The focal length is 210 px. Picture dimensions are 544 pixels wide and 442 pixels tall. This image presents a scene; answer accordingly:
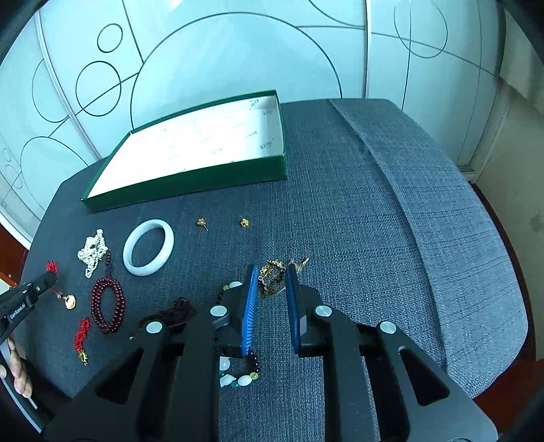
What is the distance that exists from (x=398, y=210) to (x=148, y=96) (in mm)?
505

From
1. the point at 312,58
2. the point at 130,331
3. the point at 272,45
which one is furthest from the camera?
the point at 312,58

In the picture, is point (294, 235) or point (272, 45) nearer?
point (294, 235)

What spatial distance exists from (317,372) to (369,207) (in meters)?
0.159

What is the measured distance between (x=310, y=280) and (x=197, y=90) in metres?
0.419

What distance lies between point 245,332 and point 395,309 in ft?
0.435

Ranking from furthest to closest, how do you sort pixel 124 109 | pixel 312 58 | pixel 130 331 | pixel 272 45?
pixel 124 109 > pixel 312 58 > pixel 272 45 > pixel 130 331

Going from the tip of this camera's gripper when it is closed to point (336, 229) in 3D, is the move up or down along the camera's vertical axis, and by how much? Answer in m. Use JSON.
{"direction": "up", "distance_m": 0.028}

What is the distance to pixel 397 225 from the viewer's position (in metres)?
0.179

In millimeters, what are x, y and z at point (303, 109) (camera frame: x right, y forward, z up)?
(57, 337, 198)

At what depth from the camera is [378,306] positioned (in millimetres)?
140

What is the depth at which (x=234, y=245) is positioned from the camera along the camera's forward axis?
0.191 metres

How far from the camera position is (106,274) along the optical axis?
188 mm

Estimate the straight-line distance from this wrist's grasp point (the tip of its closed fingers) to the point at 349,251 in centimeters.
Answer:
8.0

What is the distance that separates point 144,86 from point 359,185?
0.462m

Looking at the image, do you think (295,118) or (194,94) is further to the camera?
(194,94)

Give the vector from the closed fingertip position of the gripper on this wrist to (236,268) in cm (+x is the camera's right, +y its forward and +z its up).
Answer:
(-3.2, 4.8, -0.6)

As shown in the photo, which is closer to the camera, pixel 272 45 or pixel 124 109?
pixel 272 45

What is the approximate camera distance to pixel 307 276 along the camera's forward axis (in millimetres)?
165

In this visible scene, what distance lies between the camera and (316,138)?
0.276 metres

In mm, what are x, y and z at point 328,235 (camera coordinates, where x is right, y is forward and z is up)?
(51, 185, -14)

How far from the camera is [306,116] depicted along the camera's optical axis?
1.047ft

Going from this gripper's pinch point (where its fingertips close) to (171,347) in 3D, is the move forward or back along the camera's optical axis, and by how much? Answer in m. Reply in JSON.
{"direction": "back", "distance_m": 0.072}

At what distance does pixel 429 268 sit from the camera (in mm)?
147

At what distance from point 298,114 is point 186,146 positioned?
199 millimetres

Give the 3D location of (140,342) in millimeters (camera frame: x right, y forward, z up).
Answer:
(-44, 51, -41)

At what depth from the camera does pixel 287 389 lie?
11.2 cm
